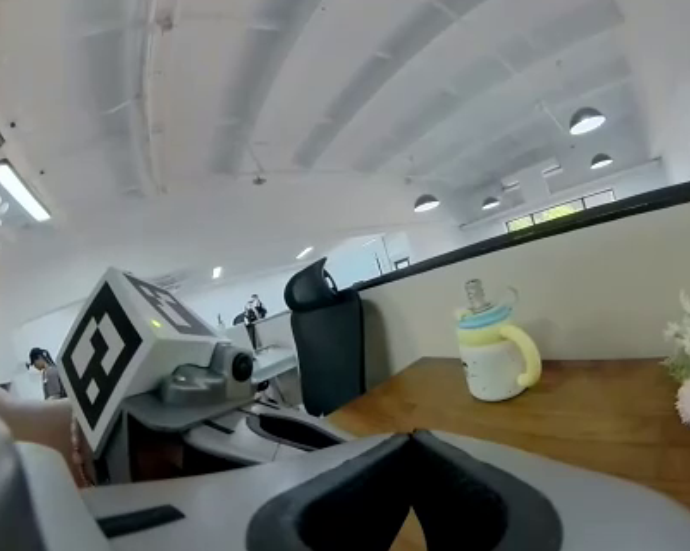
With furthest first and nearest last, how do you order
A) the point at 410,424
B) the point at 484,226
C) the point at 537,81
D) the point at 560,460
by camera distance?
the point at 484,226, the point at 537,81, the point at 410,424, the point at 560,460

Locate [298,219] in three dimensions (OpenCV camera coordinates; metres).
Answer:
(-0.881, -1.044, 4.997)

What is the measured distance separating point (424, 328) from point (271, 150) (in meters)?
4.242

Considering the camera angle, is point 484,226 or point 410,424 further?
point 484,226

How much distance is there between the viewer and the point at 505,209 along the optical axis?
210.60 inches

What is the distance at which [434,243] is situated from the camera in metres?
5.749

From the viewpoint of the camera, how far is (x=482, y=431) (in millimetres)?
307

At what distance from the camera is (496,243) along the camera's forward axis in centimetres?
51.9

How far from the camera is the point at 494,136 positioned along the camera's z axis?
4.180 metres

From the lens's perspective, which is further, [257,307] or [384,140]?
[257,307]

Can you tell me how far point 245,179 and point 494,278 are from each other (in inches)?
188.98

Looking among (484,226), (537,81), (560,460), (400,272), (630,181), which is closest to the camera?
(560,460)

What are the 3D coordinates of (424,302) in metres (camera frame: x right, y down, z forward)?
(0.224, 0.075, 0.715)

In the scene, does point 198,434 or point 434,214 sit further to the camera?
point 434,214

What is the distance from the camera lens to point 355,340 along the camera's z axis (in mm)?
844

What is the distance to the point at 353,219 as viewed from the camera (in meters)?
5.331

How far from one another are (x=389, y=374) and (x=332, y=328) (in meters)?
0.273

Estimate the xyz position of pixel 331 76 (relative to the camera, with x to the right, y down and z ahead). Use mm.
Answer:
(-294, -2507, 2987)

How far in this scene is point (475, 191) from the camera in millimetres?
5689

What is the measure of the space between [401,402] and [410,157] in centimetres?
526.2

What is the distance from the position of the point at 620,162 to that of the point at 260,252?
7202 mm

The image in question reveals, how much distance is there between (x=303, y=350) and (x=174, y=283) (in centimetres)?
437.8

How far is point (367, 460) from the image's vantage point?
7.7 cm
